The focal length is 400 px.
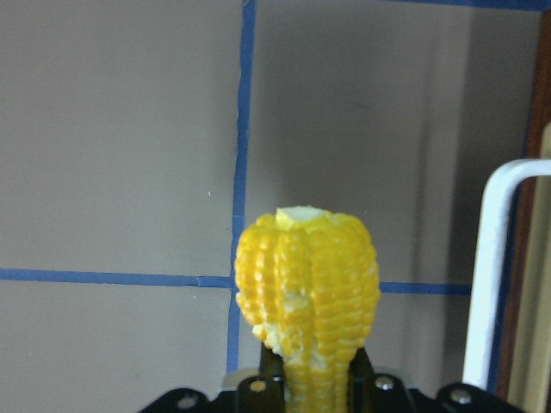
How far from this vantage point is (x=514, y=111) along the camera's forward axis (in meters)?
0.330

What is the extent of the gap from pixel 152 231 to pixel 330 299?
248mm

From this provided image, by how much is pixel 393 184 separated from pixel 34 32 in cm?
31.3

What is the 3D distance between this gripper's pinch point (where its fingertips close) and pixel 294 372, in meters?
0.036

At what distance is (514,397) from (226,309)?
223 millimetres

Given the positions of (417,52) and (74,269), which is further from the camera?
(74,269)

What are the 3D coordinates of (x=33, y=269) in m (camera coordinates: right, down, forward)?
(-0.210, 0.053, 0.342)

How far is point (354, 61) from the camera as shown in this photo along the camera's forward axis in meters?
0.320

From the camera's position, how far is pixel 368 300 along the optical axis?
12.9 centimetres

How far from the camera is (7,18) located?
30.8 centimetres

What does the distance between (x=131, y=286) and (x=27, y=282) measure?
0.089 metres

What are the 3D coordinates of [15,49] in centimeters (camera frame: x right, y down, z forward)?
(-20.6, -12.5, 31.2)

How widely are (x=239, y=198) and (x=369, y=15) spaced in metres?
0.179

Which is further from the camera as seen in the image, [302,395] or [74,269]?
[74,269]

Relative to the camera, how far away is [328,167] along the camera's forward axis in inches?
13.14

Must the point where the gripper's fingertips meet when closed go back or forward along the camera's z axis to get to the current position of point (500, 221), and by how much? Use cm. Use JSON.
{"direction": "forward", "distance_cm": 3.2}

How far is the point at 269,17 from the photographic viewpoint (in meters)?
0.313

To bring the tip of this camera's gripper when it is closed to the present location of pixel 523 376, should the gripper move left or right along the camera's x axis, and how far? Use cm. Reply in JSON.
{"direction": "right", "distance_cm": 14.2}

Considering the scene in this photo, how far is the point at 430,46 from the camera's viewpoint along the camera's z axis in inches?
12.57

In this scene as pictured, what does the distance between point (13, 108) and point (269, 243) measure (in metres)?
0.298

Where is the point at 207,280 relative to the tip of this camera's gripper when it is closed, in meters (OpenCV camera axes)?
(-0.073, 0.006, 0.188)

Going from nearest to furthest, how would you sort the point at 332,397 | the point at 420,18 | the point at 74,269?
the point at 332,397 < the point at 420,18 < the point at 74,269

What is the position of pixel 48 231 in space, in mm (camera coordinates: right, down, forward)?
(-194, 19, 337)

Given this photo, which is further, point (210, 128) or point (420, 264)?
point (420, 264)

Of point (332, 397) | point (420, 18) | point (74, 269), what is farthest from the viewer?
point (74, 269)

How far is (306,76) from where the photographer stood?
1.052ft

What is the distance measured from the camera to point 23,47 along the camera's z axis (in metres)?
0.312
